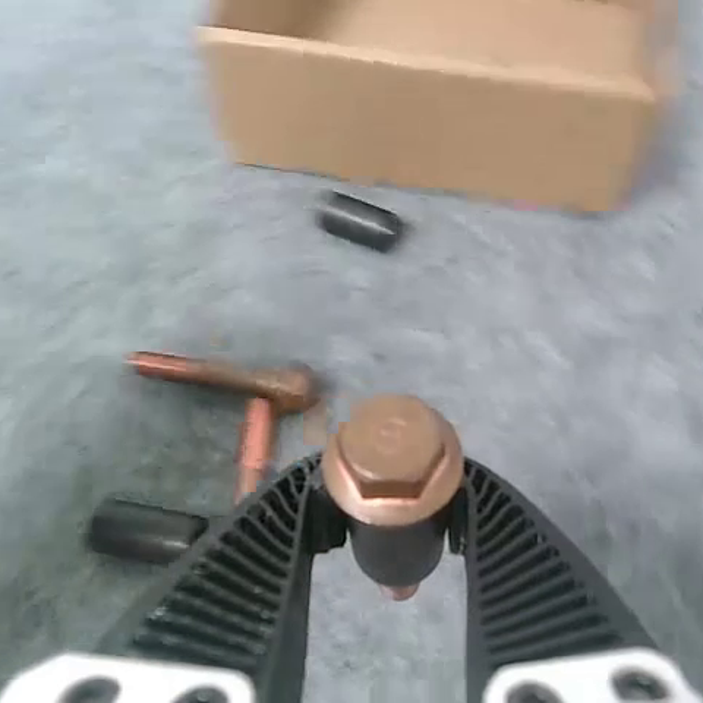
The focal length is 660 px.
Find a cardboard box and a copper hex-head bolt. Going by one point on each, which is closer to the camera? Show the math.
Cardboard box: pixel (529, 101), depth ≈ 26.1 cm
Copper hex-head bolt: pixel (393, 460), depth ≈ 10.3 cm
Depths: 10.3 < 26.1
Answer: copper hex-head bolt
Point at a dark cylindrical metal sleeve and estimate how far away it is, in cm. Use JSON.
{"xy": [132, 530], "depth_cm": 21.4}
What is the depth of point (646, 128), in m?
0.261
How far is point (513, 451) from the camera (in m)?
0.245
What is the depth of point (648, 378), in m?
0.260
